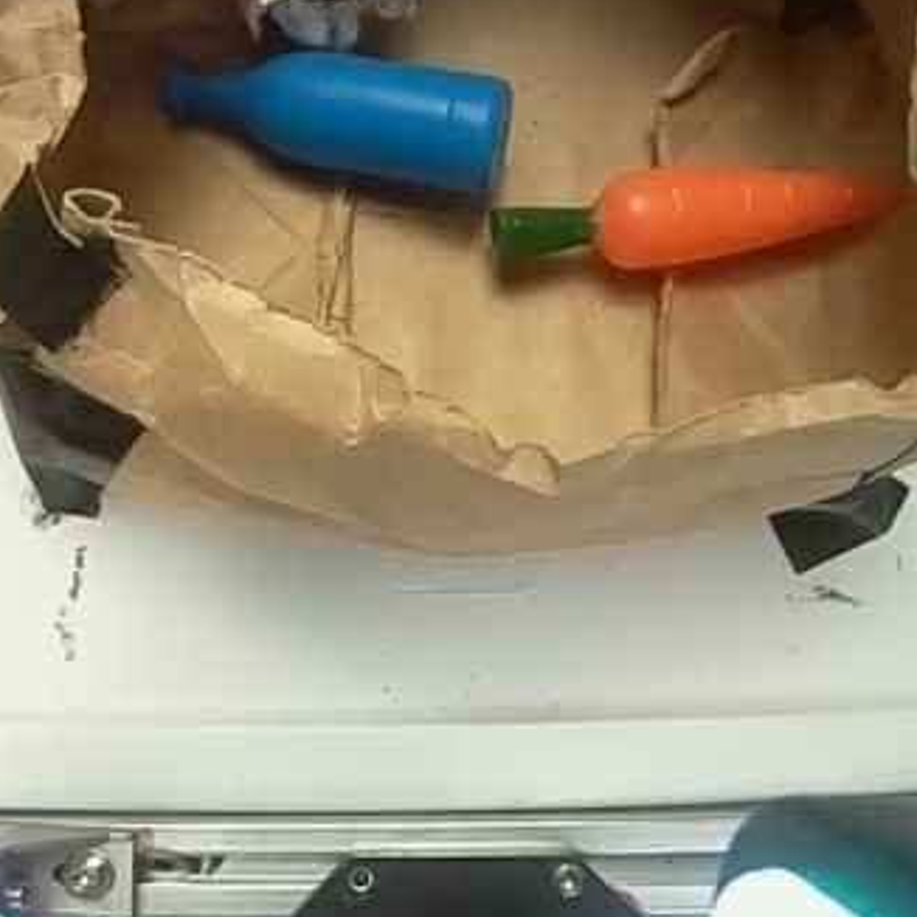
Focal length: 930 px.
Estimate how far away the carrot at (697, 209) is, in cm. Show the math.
True span ≈ 2.7 cm
Opposite edges: (697, 170), (697, 263)
Apparent span = 263 − 170 = 93 px
Depth = focal length × true span / apparent span = 930 × 2.7 / 93 = 27.0 cm
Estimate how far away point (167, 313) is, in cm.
17.3
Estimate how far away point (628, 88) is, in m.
0.302
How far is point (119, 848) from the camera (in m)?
0.275
